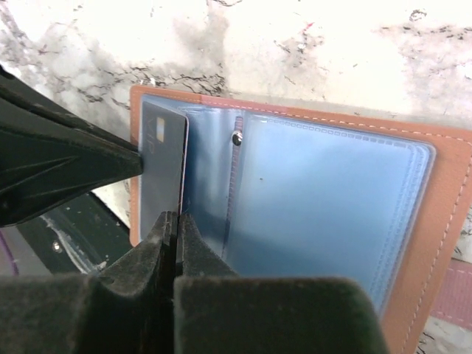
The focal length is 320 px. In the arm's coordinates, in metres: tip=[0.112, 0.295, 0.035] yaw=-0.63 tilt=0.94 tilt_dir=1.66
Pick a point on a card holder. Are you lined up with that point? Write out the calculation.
Card holder: pixel (442, 158)
Spot straight below the gripper: (209, 208)
Error right in the image: about 0.091 m
Error up in the image: about 0.036 m
Image right, in the arm's axes = (cos(yaw), sin(yaw)) = (cos(-0.63), sin(-0.63)) = (0.808, -0.589)
Image up, in the arm's axes = (-sin(yaw), cos(yaw)) = (0.589, 0.808)
Move = error right * image right + error up * image up = 0.091 * (0.808, -0.589) + 0.036 * (0.589, 0.808) = (0.095, -0.025) m
Target = tip + move = (0.112, 0.295) + (0.095, -0.025) = (0.207, 0.270) m
Length of the move = sqrt(0.095^2 + (-0.025)^2) = 0.098 m
Lined up (within 0.02 m)? 0.098 >= 0.02, so no
